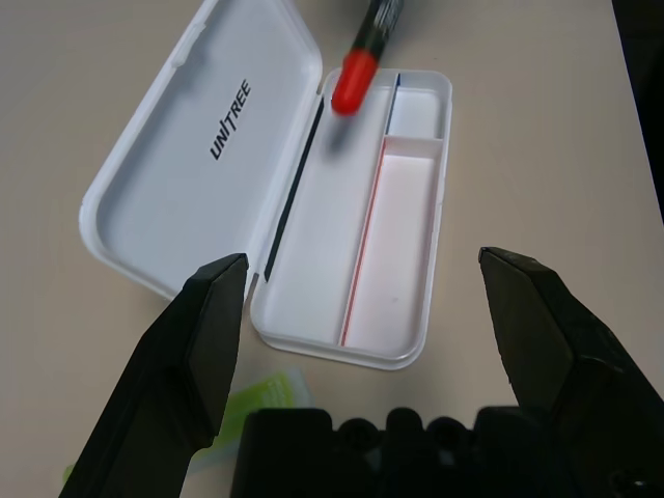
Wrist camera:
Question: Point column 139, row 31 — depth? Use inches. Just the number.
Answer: 14.0

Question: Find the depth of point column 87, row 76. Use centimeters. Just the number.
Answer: 32.8

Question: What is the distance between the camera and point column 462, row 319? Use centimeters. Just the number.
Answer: 20.0

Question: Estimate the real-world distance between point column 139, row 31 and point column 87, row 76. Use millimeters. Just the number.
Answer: 64

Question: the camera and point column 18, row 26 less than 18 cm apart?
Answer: nope

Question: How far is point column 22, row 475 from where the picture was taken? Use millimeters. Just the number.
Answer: 183

